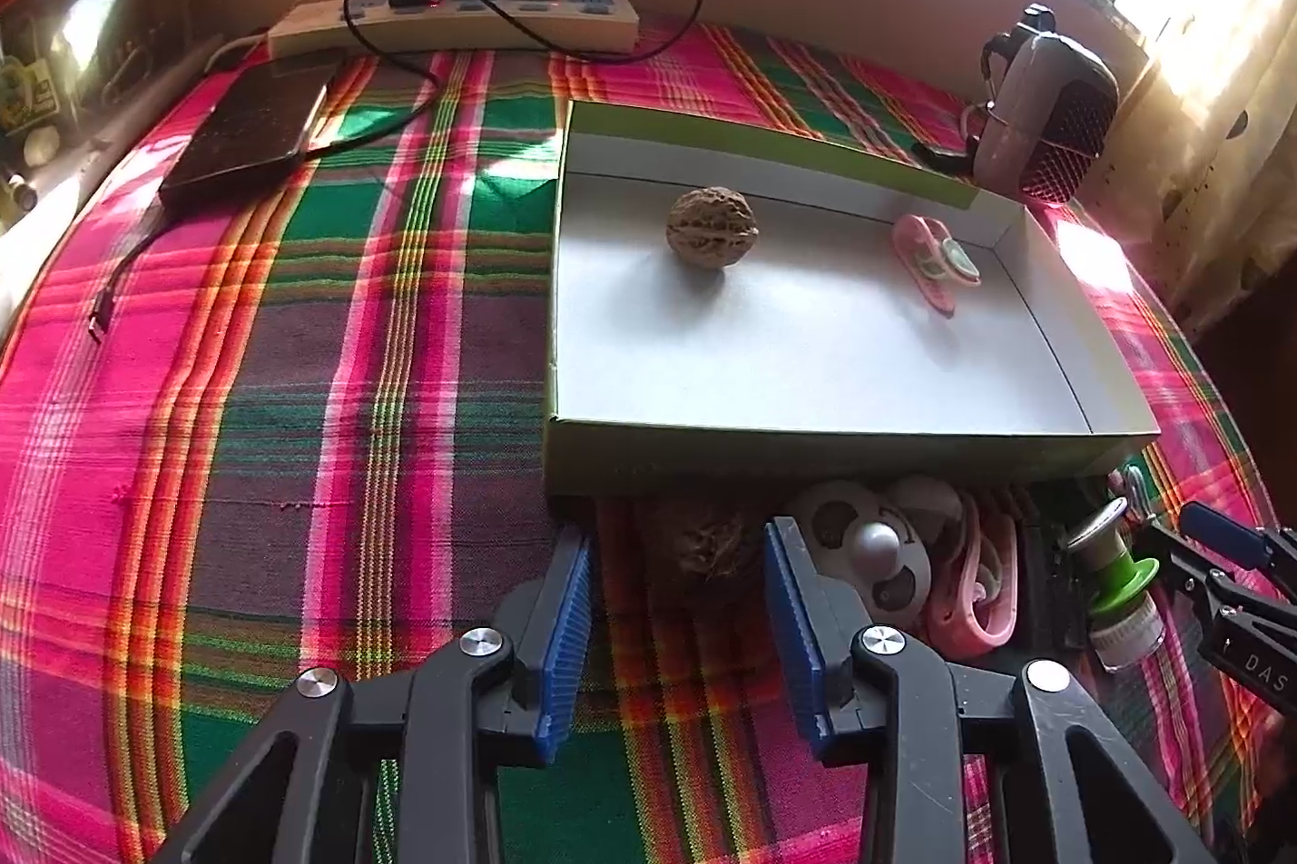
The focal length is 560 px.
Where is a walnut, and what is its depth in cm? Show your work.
Position in the image: (712, 227)
Opposite edges: (672, 249), (749, 207)
Span in the image = √((749 - 672)² + (249 - 207)²) = 88 px
Real span ≈ 3.1 cm
Distance from the camera = focal length × real span / span in the image = 560 × 3.1 / 88 = 19.7 cm
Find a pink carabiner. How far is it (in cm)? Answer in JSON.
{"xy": [978, 584], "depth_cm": 13.3}
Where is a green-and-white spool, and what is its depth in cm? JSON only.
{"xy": [1115, 574], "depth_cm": 14.0}
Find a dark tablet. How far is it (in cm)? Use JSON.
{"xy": [252, 134], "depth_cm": 18.2}
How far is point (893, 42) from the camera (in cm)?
45.4
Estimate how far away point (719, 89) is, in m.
0.320
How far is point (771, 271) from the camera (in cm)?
21.1
